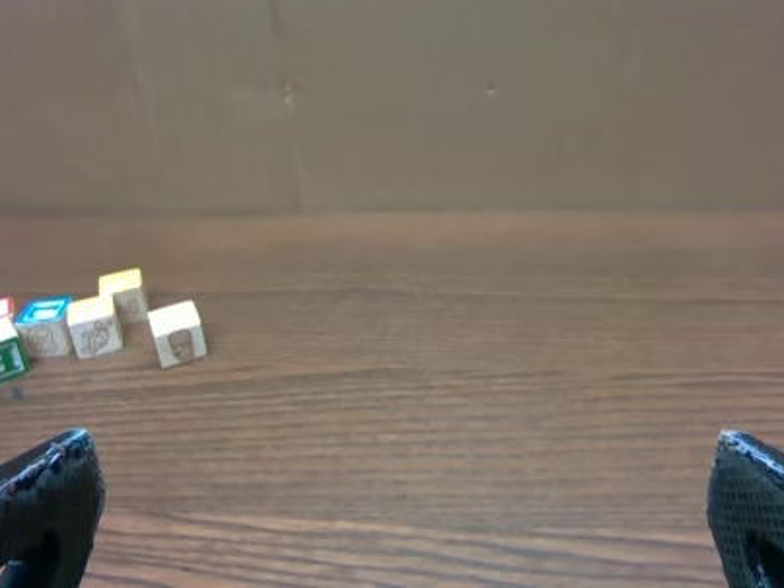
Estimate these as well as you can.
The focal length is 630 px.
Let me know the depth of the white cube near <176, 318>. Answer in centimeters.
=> The distance from the camera to the white cube near <176, 318> is 42.4 centimeters.
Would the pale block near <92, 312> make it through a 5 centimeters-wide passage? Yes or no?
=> Yes.
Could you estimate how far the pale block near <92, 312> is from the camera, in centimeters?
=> The camera is separated from the pale block near <92, 312> by 43.6 centimeters.
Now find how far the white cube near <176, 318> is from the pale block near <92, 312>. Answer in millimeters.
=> The distance of the pale block near <92, 312> from the white cube near <176, 318> is about 64 millimeters.
